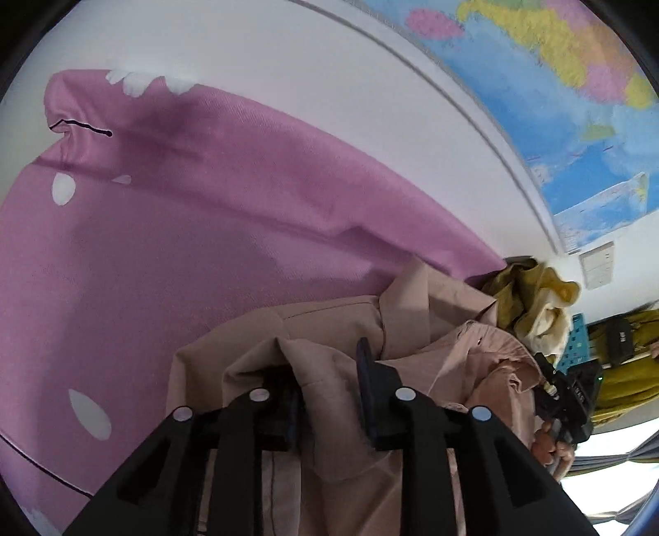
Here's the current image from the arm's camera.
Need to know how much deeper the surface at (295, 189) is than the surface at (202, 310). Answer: Around 0.076 meters
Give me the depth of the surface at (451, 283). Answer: Around 0.244 meters
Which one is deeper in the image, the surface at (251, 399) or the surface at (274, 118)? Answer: The surface at (274, 118)
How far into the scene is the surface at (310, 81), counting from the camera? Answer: Around 0.139 meters
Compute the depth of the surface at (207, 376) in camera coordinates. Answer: Around 0.120 meters
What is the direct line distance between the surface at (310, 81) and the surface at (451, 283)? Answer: Around 0.226 meters
